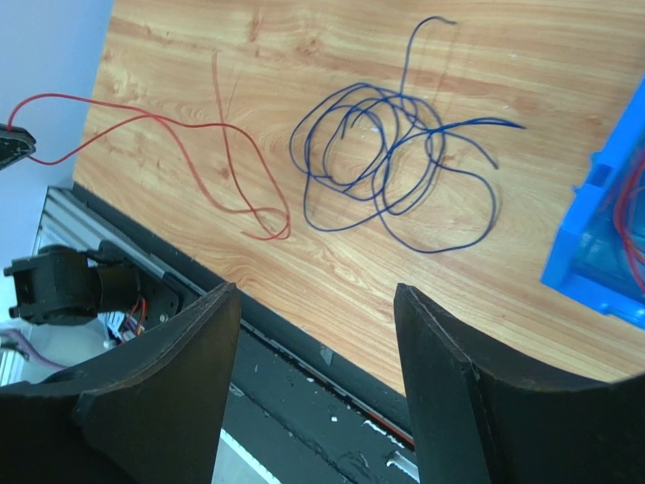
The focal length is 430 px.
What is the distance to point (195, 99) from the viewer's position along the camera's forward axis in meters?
0.55

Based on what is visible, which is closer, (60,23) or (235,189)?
(235,189)

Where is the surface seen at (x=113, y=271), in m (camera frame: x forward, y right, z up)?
(0.558, -0.272, -0.038)

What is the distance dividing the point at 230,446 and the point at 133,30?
0.59 metres

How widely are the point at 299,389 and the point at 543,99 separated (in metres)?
0.34

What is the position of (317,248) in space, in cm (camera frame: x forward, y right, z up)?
(44.0, -0.5, -0.6)

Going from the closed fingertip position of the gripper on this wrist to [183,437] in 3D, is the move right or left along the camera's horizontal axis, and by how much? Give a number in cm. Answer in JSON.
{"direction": "left", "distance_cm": 2.6}

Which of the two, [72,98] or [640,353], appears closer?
[640,353]

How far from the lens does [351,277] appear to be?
0.42 m

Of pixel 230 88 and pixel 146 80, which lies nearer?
pixel 230 88

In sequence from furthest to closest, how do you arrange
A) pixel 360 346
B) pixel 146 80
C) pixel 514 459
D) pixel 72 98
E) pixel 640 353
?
pixel 72 98, pixel 146 80, pixel 360 346, pixel 640 353, pixel 514 459

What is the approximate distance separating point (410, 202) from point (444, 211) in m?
0.03

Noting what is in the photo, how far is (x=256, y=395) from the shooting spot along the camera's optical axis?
1.553ft

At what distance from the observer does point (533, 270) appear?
1.084 feet

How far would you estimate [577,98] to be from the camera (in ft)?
1.04

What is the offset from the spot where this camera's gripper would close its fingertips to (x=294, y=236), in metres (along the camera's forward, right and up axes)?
(0.307, -0.027, 0.022)

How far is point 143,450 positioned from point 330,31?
17.56 inches

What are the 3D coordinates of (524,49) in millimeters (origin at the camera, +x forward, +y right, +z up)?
(338, 158, 151)

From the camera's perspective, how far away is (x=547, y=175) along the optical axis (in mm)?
327

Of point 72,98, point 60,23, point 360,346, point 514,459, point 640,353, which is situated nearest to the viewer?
point 514,459

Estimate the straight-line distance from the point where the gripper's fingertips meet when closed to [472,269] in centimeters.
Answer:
24.1

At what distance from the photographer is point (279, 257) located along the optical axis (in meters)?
0.47

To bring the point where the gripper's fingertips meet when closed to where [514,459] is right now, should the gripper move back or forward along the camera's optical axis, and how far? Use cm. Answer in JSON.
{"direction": "back", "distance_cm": 8.8}

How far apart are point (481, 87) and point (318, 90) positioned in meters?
0.17

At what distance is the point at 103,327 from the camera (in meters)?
0.64

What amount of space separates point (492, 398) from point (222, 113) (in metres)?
0.51

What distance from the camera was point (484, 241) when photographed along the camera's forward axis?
0.35 m
